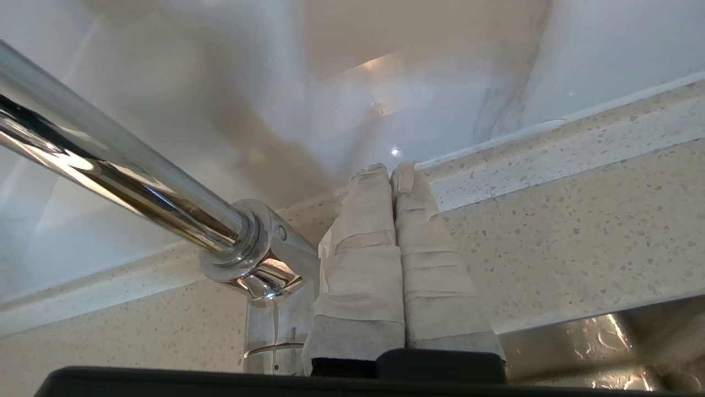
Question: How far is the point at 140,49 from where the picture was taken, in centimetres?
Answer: About 15.8 centimetres.

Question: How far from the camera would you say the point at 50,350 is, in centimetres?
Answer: About 34.1 centimetres.

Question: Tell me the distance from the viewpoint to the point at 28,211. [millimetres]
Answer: About 239 millimetres.

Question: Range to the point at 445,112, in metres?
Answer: About 0.196 metres.

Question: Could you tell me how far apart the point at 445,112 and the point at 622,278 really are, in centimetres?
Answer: About 13.3 centimetres.

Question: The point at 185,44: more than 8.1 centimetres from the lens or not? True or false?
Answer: True.

